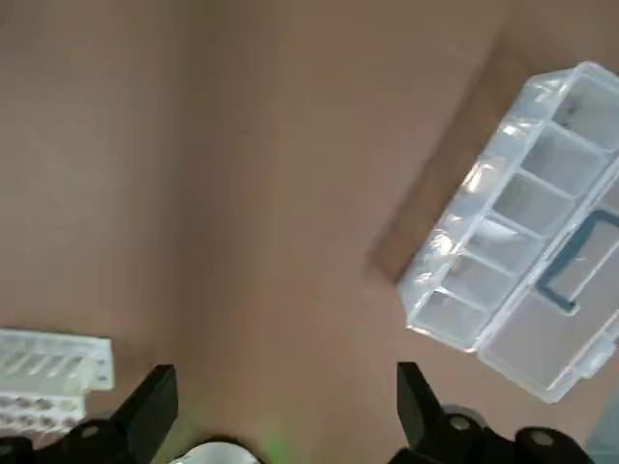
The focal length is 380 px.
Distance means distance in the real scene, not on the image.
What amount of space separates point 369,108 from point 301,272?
25.2 cm

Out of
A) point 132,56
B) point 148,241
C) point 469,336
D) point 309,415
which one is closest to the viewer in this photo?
point 132,56

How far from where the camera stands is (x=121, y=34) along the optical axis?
45.5 centimetres

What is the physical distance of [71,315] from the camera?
59.1cm

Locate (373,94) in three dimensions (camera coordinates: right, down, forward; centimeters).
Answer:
(8.1, -17.9, 48.0)

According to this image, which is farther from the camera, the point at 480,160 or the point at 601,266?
the point at 480,160

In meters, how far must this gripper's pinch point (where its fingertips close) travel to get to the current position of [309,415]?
0.57

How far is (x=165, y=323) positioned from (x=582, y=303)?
22.87 inches

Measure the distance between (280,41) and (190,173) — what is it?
208 mm

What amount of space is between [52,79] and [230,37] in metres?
0.23

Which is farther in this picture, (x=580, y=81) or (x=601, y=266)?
(x=601, y=266)

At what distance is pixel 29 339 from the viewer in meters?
0.60

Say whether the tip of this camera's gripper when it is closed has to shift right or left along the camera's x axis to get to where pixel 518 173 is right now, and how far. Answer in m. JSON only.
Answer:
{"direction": "right", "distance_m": 0.251}

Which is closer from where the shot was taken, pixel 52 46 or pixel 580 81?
pixel 580 81

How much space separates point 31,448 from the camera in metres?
0.10

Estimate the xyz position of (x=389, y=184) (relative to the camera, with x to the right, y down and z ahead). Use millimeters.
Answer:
(109, -69, 520)

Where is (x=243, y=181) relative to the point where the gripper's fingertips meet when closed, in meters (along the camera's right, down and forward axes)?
(-0.085, -0.127, 0.363)

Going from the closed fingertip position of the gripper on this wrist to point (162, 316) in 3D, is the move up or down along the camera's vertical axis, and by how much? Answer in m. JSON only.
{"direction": "down", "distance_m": 0.077}

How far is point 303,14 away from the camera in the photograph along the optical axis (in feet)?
1.47

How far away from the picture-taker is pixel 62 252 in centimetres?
55.4

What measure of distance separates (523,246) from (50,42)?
64.2 centimetres

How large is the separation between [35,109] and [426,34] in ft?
1.67

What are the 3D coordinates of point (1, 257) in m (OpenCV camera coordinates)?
(-0.463, 0.036, 0.557)

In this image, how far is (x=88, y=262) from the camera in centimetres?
55.9

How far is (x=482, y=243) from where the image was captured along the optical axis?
51.7cm

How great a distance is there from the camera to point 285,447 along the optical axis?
68.9cm

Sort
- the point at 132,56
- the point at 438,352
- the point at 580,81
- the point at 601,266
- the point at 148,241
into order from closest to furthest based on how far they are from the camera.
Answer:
the point at 580,81 → the point at 601,266 → the point at 132,56 → the point at 148,241 → the point at 438,352
